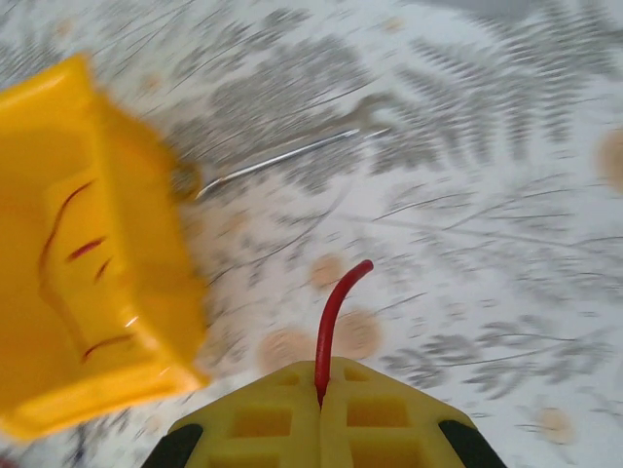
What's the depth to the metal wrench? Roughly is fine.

The depth at the metal wrench is 0.25m.

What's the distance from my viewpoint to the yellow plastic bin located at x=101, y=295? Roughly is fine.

The distance from the camera to the yellow plastic bin located at x=101, y=295 comes out to 0.25m.

